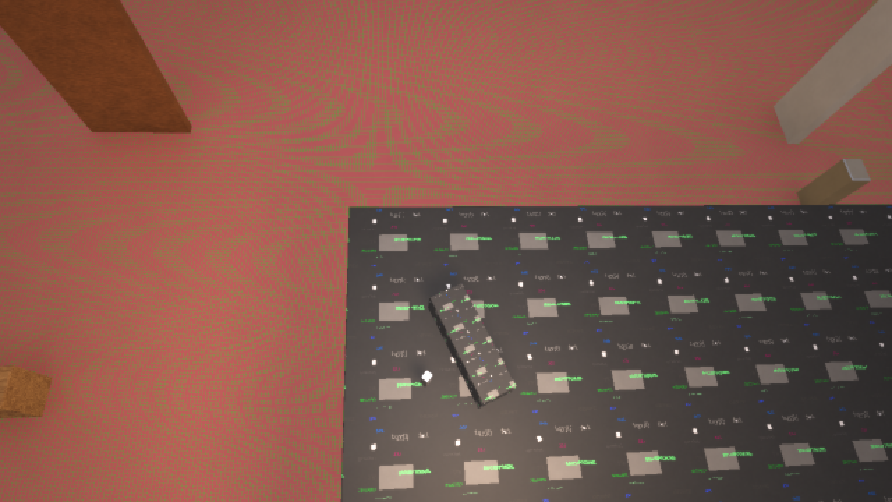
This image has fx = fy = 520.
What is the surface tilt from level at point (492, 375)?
0°.
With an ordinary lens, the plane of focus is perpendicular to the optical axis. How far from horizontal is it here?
25°.
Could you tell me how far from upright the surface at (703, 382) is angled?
90°.
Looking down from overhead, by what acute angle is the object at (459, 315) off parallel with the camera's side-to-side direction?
64°.
